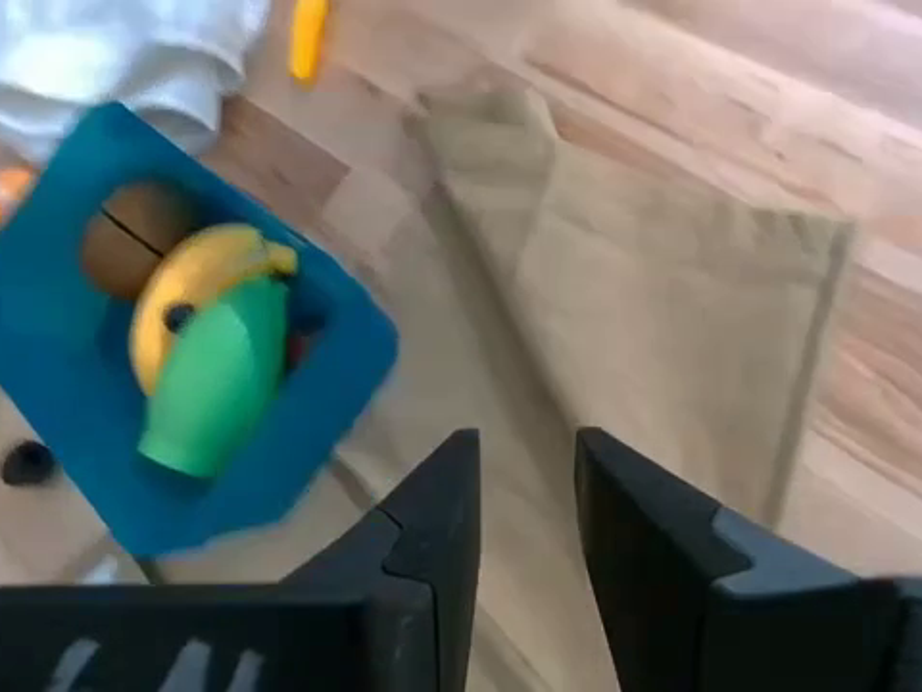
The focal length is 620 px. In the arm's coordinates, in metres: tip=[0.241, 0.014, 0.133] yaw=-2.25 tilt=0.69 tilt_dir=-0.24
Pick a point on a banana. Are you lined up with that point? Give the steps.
Banana: pixel (225, 256)
Where the gripper would land if lowered straight down: (627, 484)
Gap right in the picture: about -0.171 m
Gap up in the picture: about 0.104 m
Picture right, in the arm's axes = (cos(yaw), sin(yaw)) = (cos(-2.25), sin(-2.25)) = (-0.628, -0.778)
Picture up, in the arm's axes = (-sin(yaw), cos(yaw)) = (0.778, -0.628)
Move = gap right * picture right + gap up * picture up = -0.171 * (-0.628, -0.778) + 0.104 * (0.778, -0.628) = (0.188, 0.068) m
Goal = tip + move = (0.241, 0.014) + (0.188, 0.068) = (0.429, 0.082) m
Length of the move = sqrt(0.188^2 + 0.068^2) = 0.200 m
Lined up (within 0.02 m)? 0.200 >= 0.02, so no
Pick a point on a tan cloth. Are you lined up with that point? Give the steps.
Tan cloth: pixel (606, 298)
Where the gripper would land if lowered straight down: (627, 484)
Gap right in the picture: about -0.004 m
Gap up in the picture: about 0.073 m
Picture right, in the arm's axes = (cos(yaw), sin(yaw)) = (cos(-2.25), sin(-2.25)) = (-0.628, -0.778)
Picture up, in the arm's axes = (-sin(yaw), cos(yaw)) = (0.778, -0.628)
Move = gap right * picture right + gap up * picture up = -0.004 * (-0.628, -0.778) + 0.073 * (0.778, -0.628) = (0.059, -0.043) m
Goal = tip + move = (0.241, 0.014) + (0.059, -0.043) = (0.300, -0.029) m
Length of the move = sqrt(0.059^2 + (-0.043)^2) = 0.073 m
Lined up (within 0.02 m)? 0.073 >= 0.02, so no
